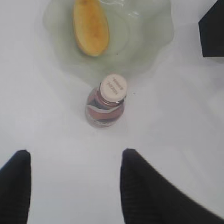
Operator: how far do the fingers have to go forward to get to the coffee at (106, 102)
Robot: 22.1 cm
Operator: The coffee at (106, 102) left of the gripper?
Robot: no
